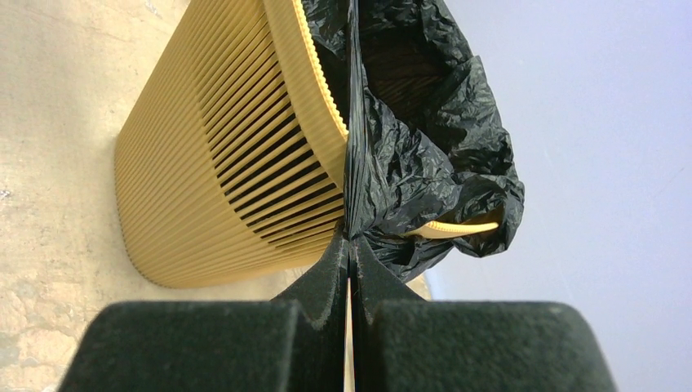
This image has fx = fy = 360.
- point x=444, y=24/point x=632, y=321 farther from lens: Point x=632, y=321.
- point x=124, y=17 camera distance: 42.0 cm.
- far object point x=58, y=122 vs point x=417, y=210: Point x=58, y=122.
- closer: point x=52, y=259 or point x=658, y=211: Point x=52, y=259.
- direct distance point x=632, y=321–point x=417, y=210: 59.9 cm.
